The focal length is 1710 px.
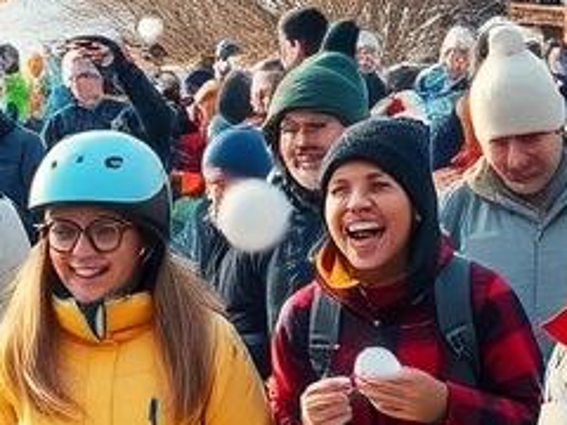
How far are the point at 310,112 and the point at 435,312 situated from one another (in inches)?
56.6

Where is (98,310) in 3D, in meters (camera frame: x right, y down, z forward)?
(-0.41, 0.22, 3.76)

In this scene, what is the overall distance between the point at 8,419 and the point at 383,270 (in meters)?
0.90

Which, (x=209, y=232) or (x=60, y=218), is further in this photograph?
(x=209, y=232)

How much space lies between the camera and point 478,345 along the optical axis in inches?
147

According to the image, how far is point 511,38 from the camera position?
5359 millimetres

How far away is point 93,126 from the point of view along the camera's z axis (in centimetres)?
902

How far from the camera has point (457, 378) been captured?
12.2 ft

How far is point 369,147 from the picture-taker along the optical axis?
146 inches

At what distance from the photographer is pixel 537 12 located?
117 feet

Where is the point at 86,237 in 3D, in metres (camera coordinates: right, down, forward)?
(-0.44, 0.06, 3.78)

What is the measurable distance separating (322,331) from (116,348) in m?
0.46

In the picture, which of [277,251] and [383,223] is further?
[277,251]

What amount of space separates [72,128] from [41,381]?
553cm

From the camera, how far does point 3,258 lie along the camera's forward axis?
574 cm

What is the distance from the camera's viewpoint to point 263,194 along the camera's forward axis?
16.3 feet

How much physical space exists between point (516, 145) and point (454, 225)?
0.98ft

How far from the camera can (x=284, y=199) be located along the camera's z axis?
198 inches

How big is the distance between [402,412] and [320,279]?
1.55 feet

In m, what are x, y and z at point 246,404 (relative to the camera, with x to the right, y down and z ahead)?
(-0.08, 0.43, 3.83)

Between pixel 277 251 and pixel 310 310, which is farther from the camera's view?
pixel 277 251
